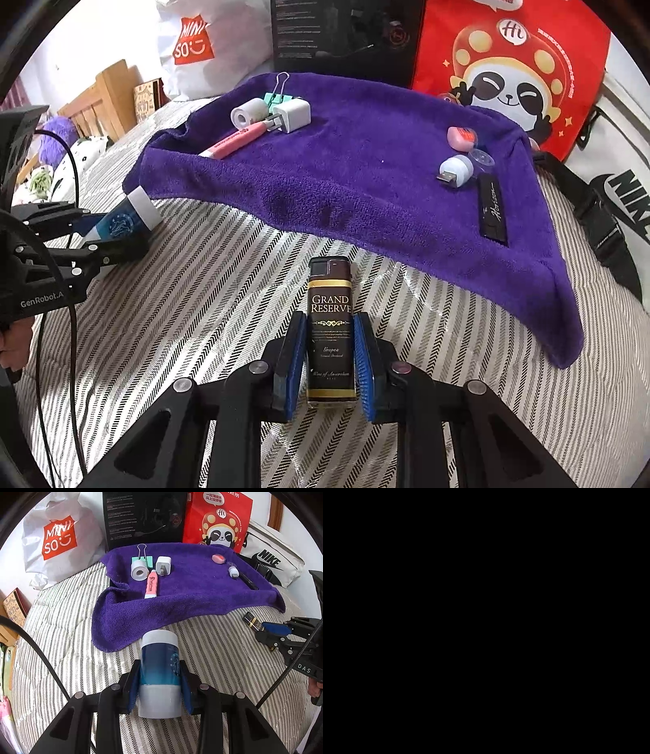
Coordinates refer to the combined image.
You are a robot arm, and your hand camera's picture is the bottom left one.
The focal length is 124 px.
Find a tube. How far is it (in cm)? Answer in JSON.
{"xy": [159, 673], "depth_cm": 9.0}
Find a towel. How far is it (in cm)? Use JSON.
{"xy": [198, 597], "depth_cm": 13.5}
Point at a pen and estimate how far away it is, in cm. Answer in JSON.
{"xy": [151, 584], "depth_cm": 17.3}
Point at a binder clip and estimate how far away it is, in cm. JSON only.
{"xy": [148, 560], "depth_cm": 21.5}
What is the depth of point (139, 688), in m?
0.09
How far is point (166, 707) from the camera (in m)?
0.08
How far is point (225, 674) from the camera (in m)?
0.12
